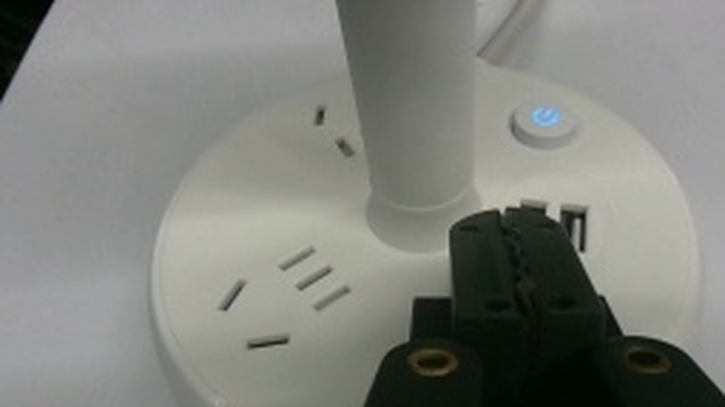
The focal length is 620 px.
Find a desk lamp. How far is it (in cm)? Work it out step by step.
Location: (317, 206)
Edges: (164, 220), (591, 99)
Apparent span = √((591 - 164)² + (220 - 99)²) = 444 px
Physical span ≈ 10.6 cm
Depth = focal length × physical span / apparent span = 620 × 10.6 / 444 = 14.8 cm
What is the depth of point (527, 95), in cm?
15.9
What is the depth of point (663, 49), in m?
0.224
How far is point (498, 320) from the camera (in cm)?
7.7
